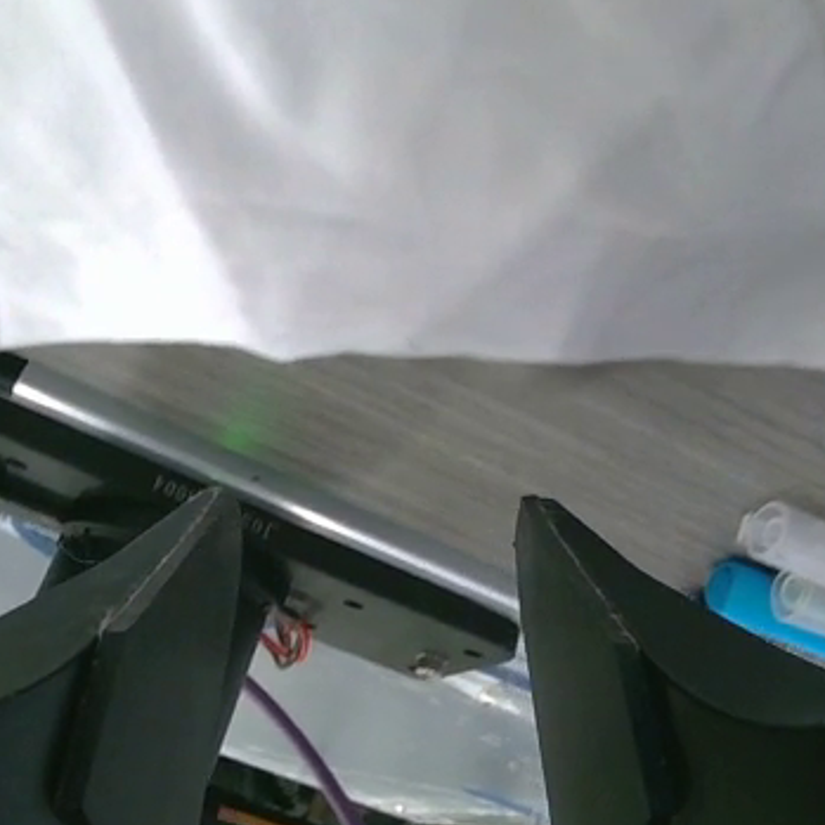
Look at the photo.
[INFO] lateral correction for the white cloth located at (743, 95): right
